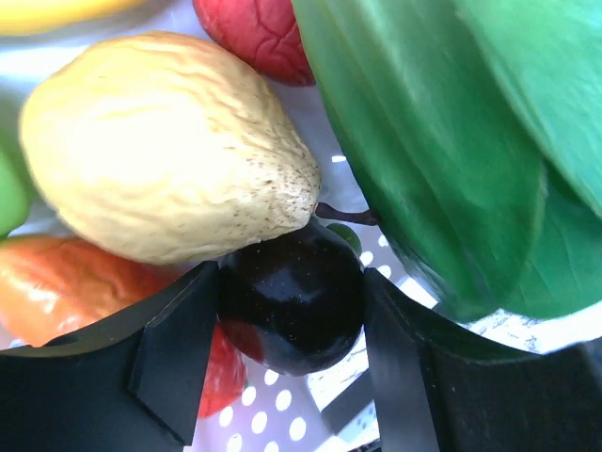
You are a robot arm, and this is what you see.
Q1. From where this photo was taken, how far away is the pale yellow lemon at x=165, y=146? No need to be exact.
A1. The distance from the camera to the pale yellow lemon at x=165, y=146 is 9 centimeters.

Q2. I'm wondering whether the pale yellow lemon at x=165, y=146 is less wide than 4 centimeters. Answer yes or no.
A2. No.

